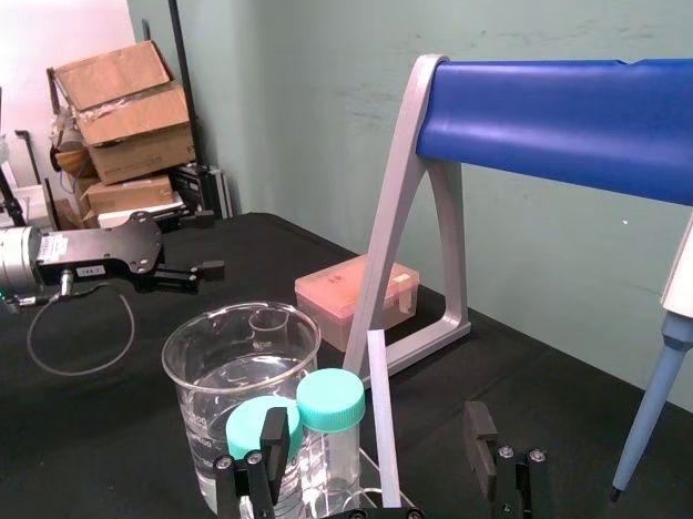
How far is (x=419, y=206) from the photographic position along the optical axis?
3.041 ft

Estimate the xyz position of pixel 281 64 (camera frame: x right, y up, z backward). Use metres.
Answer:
(-0.180, 0.537, -1.211)

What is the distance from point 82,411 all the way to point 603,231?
0.681m

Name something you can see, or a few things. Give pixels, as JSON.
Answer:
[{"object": "rod", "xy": [378, 406]}]

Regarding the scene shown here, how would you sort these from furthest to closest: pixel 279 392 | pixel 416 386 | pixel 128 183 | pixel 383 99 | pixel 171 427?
pixel 128 183 → pixel 383 99 → pixel 416 386 → pixel 171 427 → pixel 279 392

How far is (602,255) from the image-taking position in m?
0.642

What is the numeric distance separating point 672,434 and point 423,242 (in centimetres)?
64.6

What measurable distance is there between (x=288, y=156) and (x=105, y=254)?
993 millimetres

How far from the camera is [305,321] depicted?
11.22 inches

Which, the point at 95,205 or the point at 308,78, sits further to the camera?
the point at 95,205

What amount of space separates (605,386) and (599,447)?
0.258ft

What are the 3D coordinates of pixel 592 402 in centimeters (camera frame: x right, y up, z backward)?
(21.3, -12.3, -37.1)

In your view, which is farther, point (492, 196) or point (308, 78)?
point (308, 78)

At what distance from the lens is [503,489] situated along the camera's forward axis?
0.138 m

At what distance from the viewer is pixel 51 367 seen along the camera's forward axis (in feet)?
1.442

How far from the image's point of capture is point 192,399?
233 mm

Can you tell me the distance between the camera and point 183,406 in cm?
24.5

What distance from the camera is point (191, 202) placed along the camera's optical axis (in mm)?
1780
